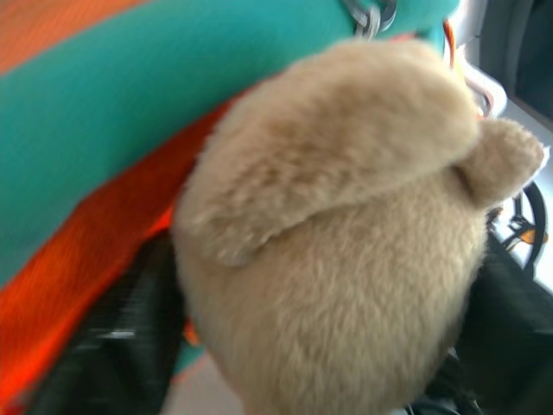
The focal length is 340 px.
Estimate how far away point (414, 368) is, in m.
0.062
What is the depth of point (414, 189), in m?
0.062
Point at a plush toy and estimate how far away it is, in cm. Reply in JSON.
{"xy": [346, 243], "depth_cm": 5.9}
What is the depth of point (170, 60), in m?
0.066
